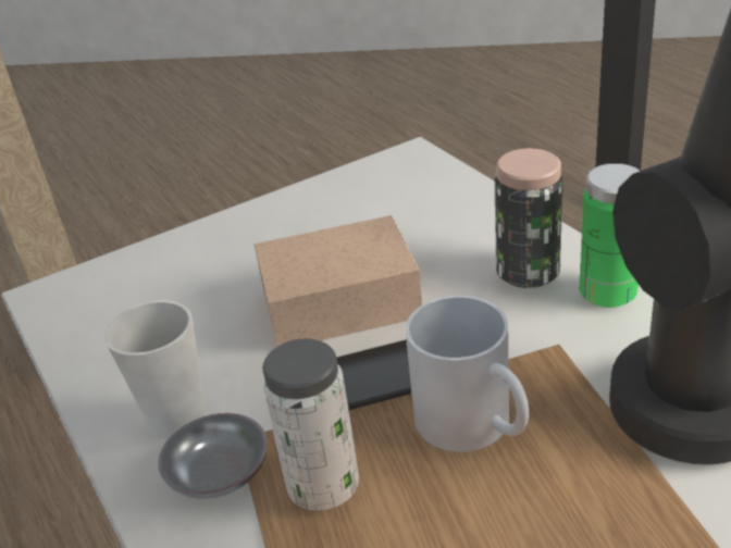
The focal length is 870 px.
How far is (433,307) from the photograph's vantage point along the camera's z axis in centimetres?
75.2

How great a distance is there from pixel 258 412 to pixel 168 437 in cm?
8.3

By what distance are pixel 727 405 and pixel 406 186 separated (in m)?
0.539

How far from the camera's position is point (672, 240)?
24.01 inches

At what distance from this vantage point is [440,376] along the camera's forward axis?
2.294 ft

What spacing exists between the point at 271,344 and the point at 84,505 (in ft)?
3.759

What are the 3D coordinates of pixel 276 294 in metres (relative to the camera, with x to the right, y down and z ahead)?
(-0.087, 0.020, 0.859)

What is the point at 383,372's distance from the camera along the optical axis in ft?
2.708

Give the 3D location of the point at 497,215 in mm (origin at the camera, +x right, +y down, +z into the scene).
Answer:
(136, -60, 894)

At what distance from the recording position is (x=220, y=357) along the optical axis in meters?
0.886

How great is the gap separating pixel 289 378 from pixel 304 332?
0.244m

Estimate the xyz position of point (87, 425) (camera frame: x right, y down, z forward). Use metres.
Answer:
(-0.258, 0.141, 0.825)

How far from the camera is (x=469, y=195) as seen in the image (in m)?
1.095

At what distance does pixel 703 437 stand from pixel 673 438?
0.074 ft

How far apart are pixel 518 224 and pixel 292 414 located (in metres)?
0.348

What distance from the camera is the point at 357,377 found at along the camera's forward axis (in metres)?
0.823

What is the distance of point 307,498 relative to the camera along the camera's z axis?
69.6 cm

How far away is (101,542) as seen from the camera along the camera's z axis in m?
1.762
